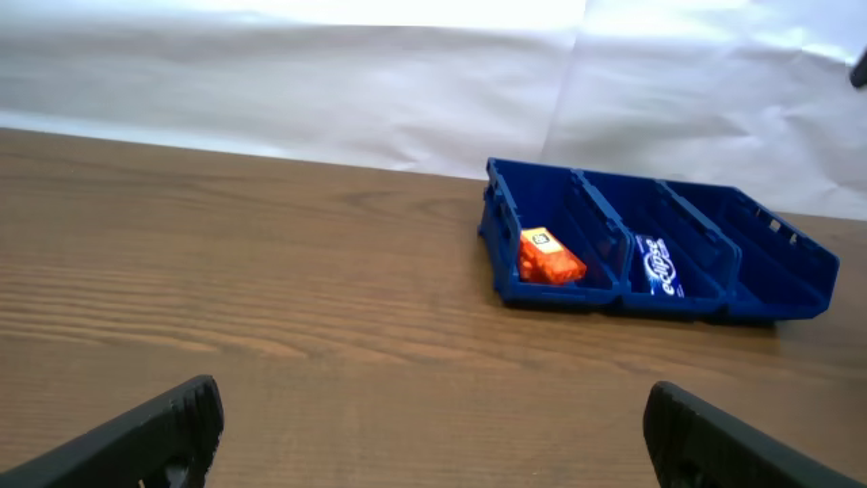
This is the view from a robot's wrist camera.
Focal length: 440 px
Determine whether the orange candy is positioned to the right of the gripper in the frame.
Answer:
yes
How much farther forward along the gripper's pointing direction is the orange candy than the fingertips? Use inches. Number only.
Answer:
10.7
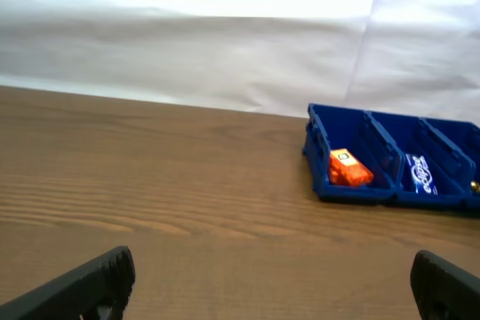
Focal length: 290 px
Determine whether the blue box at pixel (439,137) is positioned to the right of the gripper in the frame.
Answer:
yes
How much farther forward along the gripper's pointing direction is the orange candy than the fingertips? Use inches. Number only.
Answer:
10.8
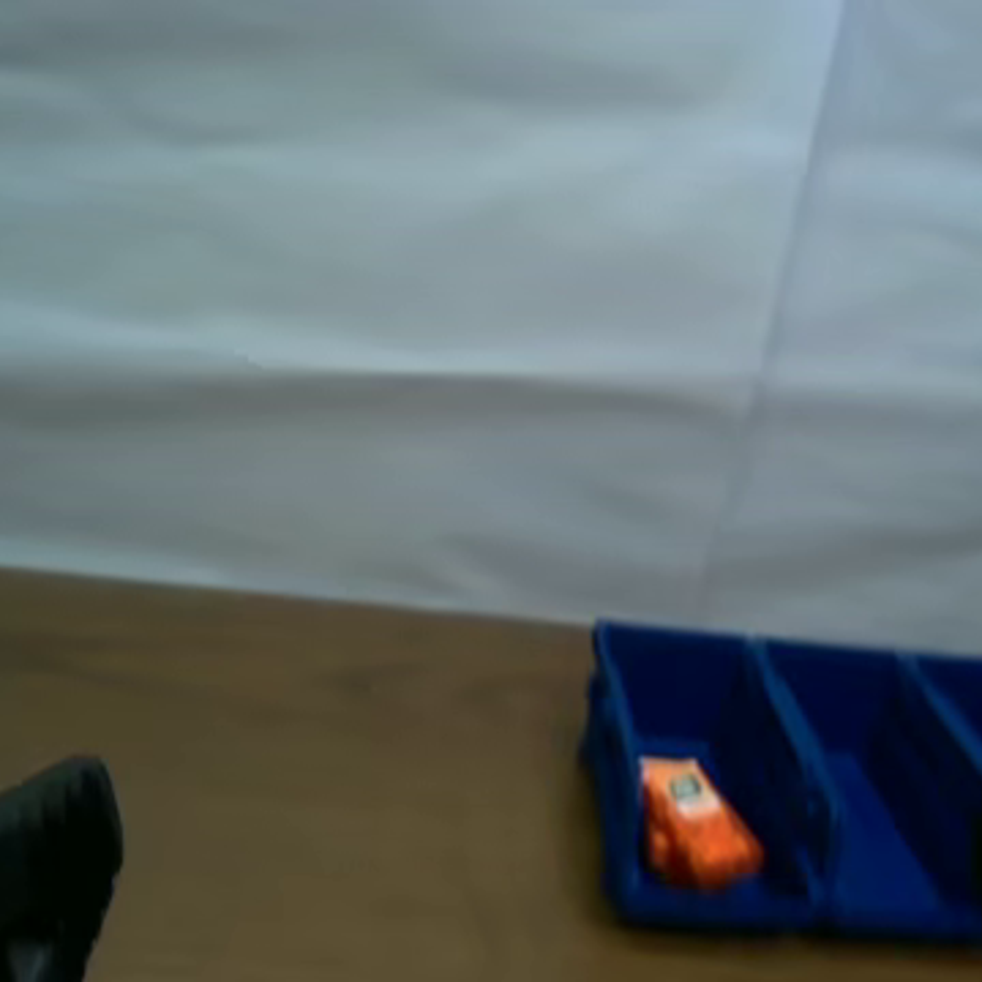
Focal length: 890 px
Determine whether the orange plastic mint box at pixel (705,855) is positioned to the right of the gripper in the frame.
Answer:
yes
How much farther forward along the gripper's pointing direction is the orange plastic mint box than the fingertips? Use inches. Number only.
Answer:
9.3
